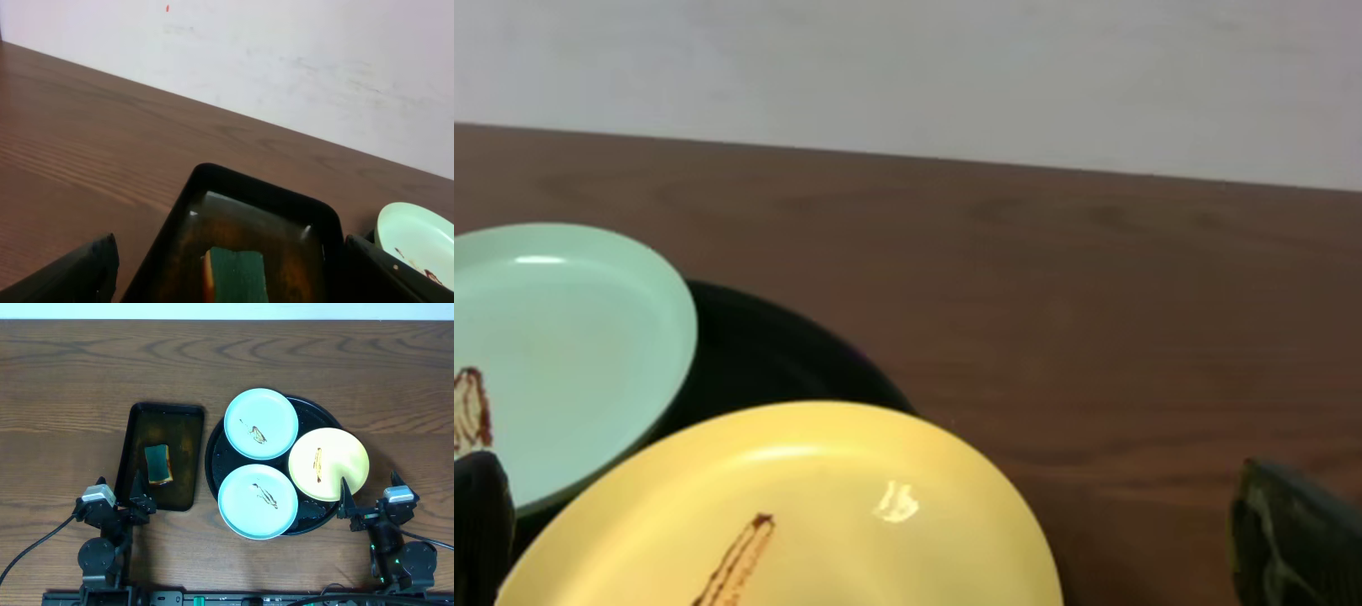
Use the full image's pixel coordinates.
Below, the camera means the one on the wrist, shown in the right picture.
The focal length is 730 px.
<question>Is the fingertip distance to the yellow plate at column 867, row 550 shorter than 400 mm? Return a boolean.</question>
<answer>True</answer>
